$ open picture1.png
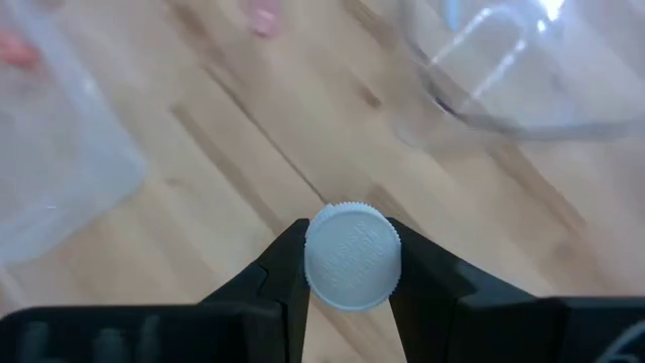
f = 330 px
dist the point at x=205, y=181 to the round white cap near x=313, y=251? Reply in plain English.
Roughly 7.7in.
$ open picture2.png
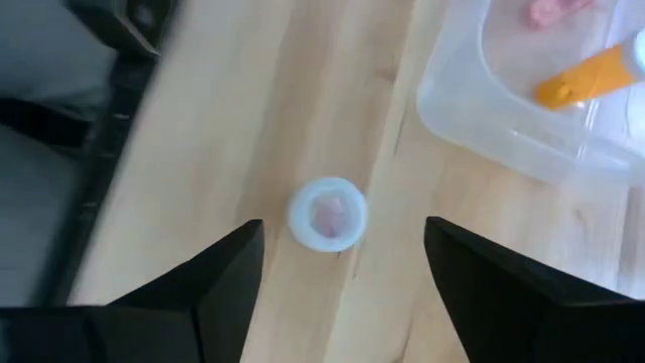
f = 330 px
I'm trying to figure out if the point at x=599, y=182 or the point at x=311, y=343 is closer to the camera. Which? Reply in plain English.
Pretty sure it's the point at x=311, y=343.
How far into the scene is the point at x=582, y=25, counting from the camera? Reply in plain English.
Close to 8.8in.
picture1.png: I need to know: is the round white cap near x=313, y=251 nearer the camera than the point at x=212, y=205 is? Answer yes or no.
Yes
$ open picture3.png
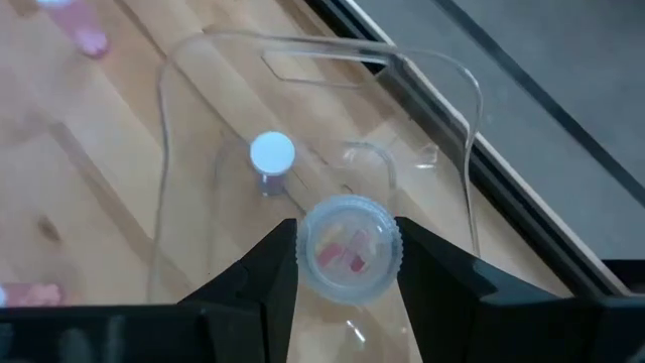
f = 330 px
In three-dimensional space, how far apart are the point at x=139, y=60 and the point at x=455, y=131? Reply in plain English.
Looks like 10.4in.
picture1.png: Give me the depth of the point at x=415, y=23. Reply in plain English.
10.2in or so.
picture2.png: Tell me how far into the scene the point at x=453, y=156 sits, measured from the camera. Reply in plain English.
It's about 7.8in away.
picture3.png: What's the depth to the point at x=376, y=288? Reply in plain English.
Roughly 3.7in from the viewpoint.
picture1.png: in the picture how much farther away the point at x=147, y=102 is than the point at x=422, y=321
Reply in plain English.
Approximately 7.2in.
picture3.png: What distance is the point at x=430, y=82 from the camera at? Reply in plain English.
Estimated at 11.2in.
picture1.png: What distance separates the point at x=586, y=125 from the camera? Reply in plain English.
Roughly 9.8in from the viewpoint.
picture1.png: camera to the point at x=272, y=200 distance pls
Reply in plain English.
Roughly 9.6in.
